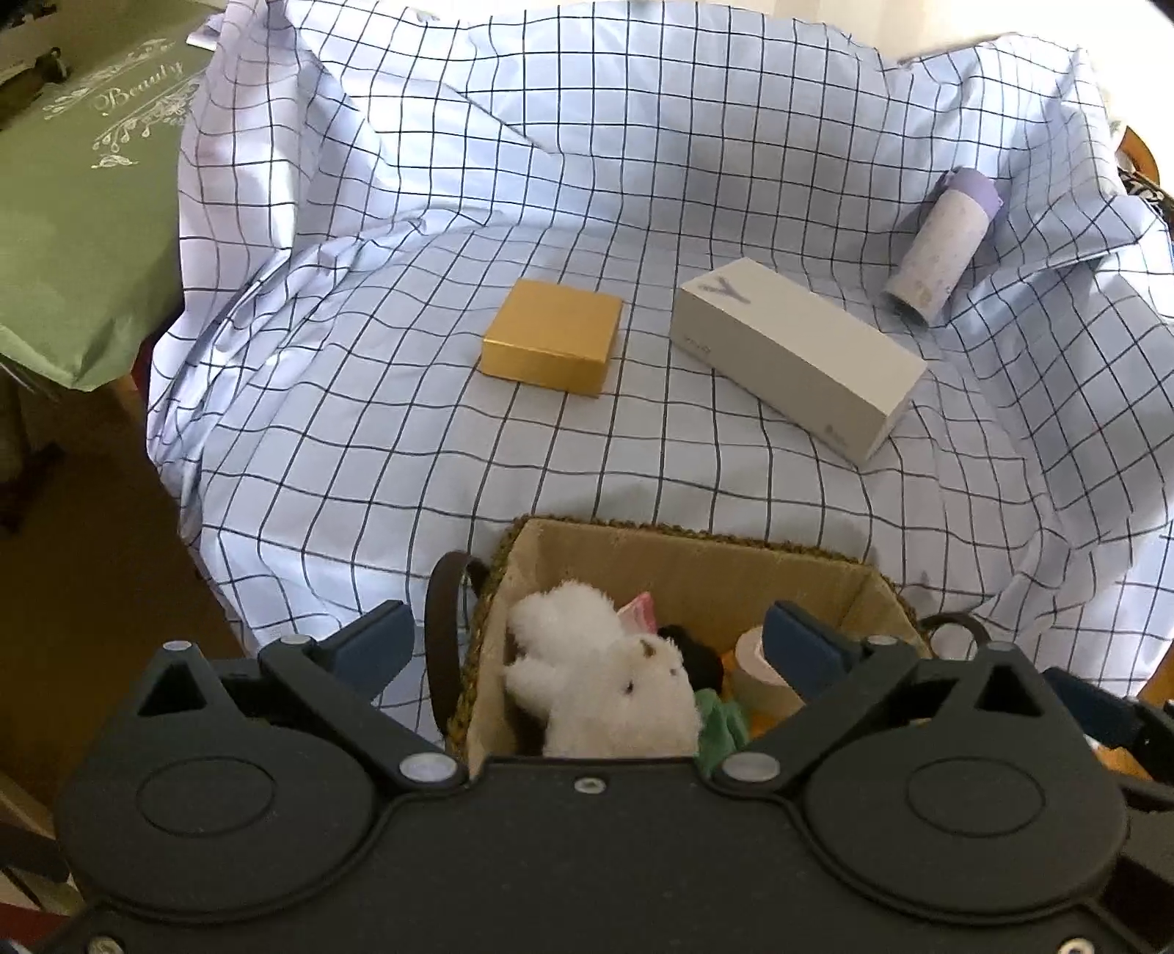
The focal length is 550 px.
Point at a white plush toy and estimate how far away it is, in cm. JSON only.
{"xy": [610, 676], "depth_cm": 18.3}
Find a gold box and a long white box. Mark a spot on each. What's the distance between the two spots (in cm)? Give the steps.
Gold box: at (551, 346), depth: about 36.1 cm
Long white box: at (793, 360), depth: about 34.6 cm
Gap in the image plane: about 16.4 cm
Depth gap = 36.1 - 34.6 = 1.5 cm
Distance = sqrt(gap in the image plane^2 + depth gap^2) = sqrt(16.4^2 + 1.5^2) = 16.5 cm
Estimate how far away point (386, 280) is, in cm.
43.5
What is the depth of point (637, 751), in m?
0.167
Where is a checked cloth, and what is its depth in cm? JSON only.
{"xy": [367, 441], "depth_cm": 34.5}
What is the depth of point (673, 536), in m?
0.307
